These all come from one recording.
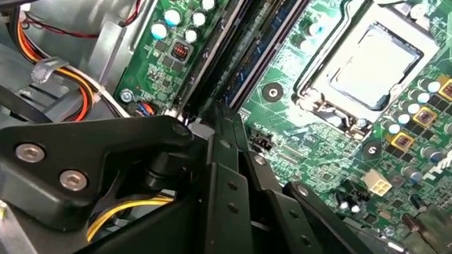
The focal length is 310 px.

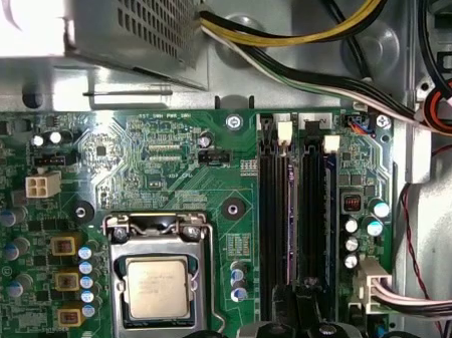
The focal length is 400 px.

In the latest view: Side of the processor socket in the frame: left.
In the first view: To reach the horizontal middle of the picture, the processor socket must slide left.
